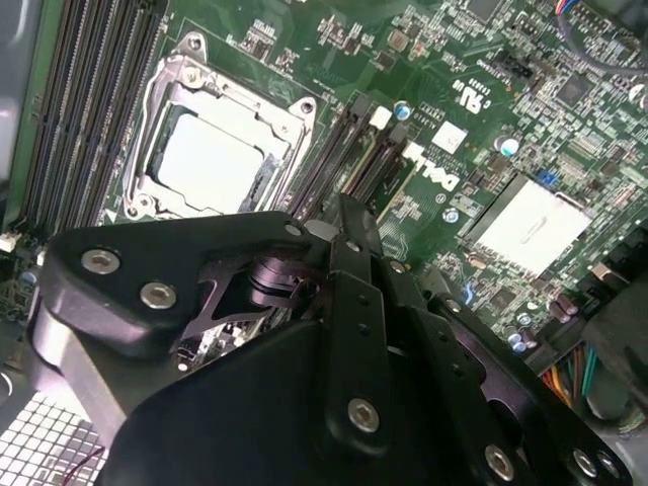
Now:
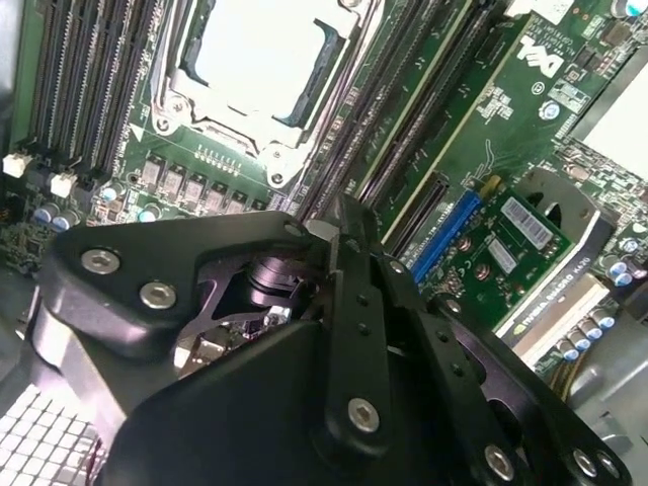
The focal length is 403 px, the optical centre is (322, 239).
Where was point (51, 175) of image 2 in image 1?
[37, 250]
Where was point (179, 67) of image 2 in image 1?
[145, 173]
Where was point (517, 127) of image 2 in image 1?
[426, 226]
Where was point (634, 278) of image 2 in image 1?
[527, 348]
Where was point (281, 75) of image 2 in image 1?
[229, 183]
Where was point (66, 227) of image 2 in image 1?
hidden
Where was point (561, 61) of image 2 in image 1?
[457, 179]
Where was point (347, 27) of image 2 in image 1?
[281, 152]
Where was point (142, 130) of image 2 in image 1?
[115, 214]
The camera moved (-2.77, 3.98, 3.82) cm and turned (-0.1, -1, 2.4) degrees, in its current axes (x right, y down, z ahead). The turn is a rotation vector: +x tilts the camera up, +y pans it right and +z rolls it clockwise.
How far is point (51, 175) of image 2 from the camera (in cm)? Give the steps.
Match in image 1: (37, 250)
Lens distortion: small
With the camera's turn undone = (37, 250) rotated by (0.1, 1, -2.4) degrees = (48, 261)
Parallax in y = 261 - 175 = 86 px
Pixels from centre = 261 - 239 = 22 px
Depth = (focal length × move down - pixels from centre × move ahead) / parallax = (403 × 3.98 - 22 × 3.82) / 86 = (1603.94 - 84.04) / 86 = 1519.9 / 86 = 17.7 cm
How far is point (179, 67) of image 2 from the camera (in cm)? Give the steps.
Match in image 1: (145, 173)
Lens distortion: small
With the camera's turn undone = (145, 173) rotated by (0.1, 1, -2.4) degrees = (151, 180)
Parallax in y = 180 - 67 = 113 px
Pixels from centre = 180 - 239 = -59 px
Depth = (focal length × move down - pixels from centre × move ahead) / parallax = (403 × 3.98 - (-59) × 3.82) / 113 = (1603.94 - (-225.38)) / 113 = 1829.32 / 113 = 16.2 cm
